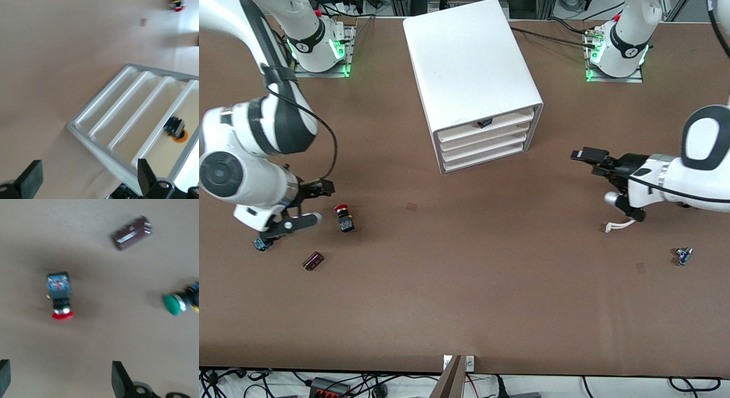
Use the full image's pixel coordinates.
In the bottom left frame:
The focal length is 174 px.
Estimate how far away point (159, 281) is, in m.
0.299
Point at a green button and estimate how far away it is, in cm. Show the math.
Position in the image: (184, 300)
Endpoints: (187, 286), (197, 311)
Apparent size = sqrt((197 - 187)**2 + (311 - 286)**2) = 27 px
Actual size ~ 4.6 cm
Depth = focal length * actual size / apparent size = 174 * 4.6 / 27 = 29.6 cm
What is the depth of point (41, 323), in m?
0.333
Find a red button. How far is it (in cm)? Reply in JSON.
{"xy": [59, 296], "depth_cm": 28.3}
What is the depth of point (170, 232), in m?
0.271
